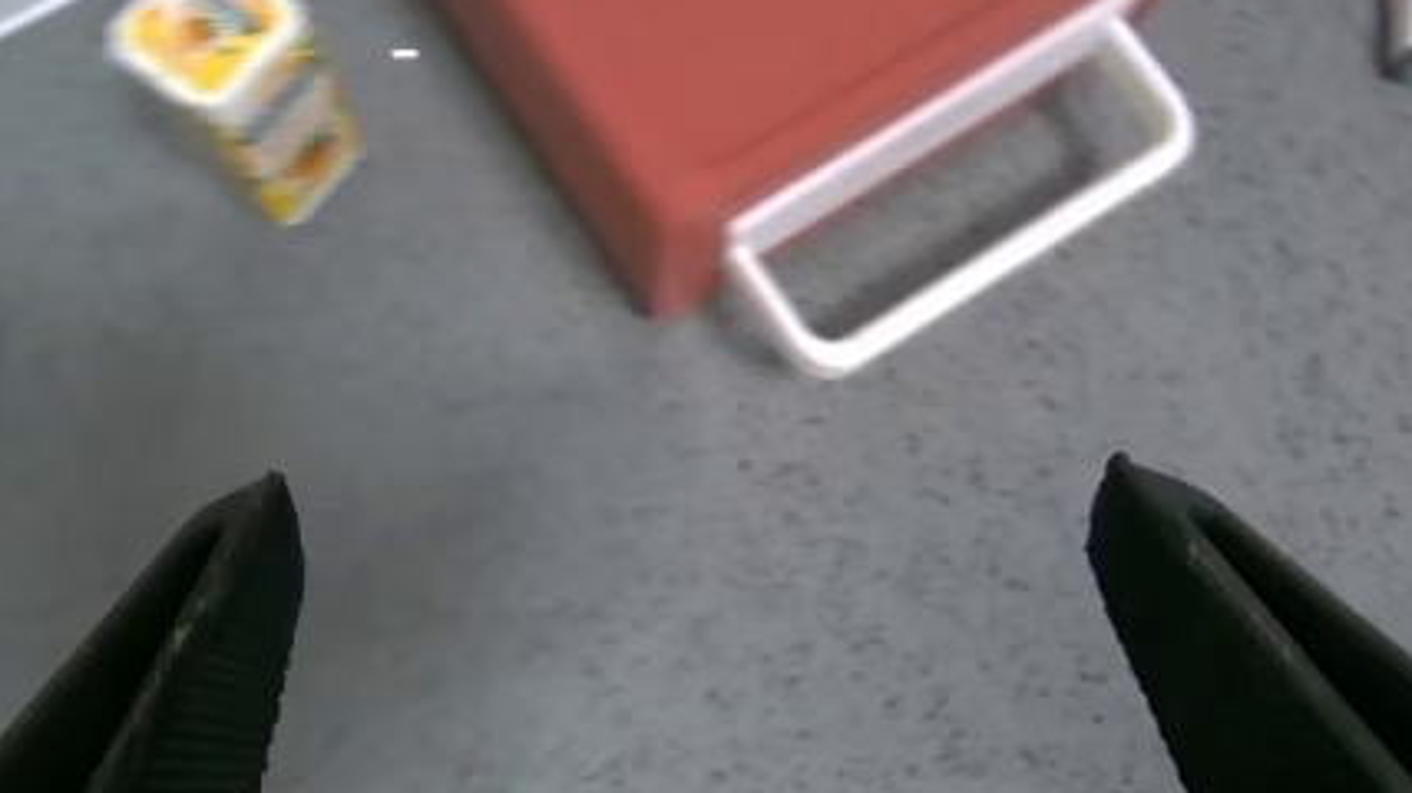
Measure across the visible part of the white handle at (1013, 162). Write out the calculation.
Actual size ≈ 15.1 cm
Opposite edges: (754, 319), (1162, 73)
Apparent size = √((1162 − 754)² + (319 − 73)²) = 476 px
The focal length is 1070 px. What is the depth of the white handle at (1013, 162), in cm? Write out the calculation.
Depth = focal length × actual size / apparent size = 1070 × 15.1 / 476 = 33.9 cm
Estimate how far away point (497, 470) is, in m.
0.355
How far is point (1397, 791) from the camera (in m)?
0.073
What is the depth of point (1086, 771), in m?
0.341
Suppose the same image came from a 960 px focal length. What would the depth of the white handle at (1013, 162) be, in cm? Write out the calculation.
Depth = focal length × actual size / apparent size = 960 × 15.1 / 476 = 30.5 cm
